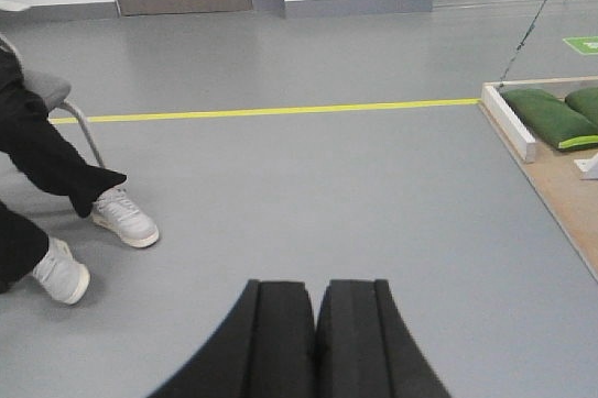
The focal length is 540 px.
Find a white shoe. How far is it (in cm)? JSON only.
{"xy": [116, 211], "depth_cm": 159.4}
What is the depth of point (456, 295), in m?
1.358
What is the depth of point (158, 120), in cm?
231.6
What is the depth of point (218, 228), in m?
1.645
